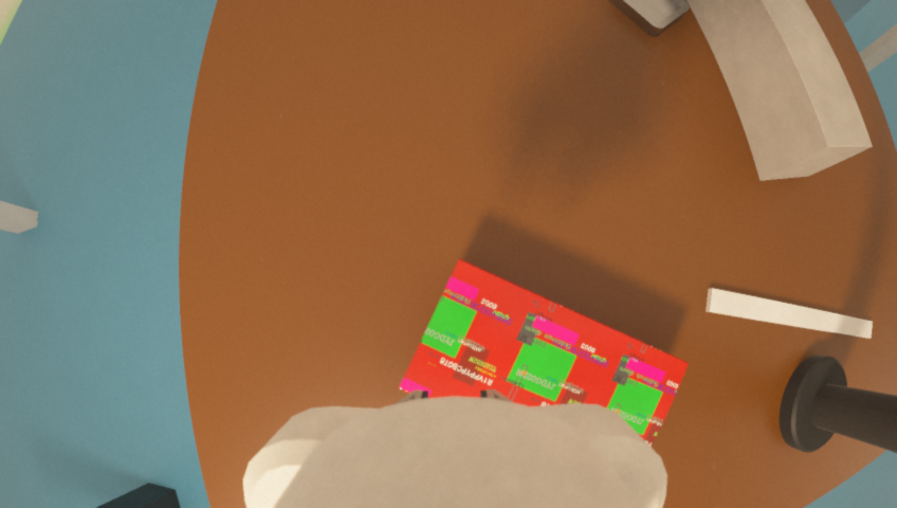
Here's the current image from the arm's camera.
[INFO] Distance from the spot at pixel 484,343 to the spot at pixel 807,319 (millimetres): 300
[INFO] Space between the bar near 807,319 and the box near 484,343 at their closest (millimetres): 53
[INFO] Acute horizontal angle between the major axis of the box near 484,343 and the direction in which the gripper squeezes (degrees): 26
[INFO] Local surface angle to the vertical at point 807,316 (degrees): 90
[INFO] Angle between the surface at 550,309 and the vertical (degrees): 90
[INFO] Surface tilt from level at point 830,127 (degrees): 0
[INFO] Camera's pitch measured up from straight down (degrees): 8
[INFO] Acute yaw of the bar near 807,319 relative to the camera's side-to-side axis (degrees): 11
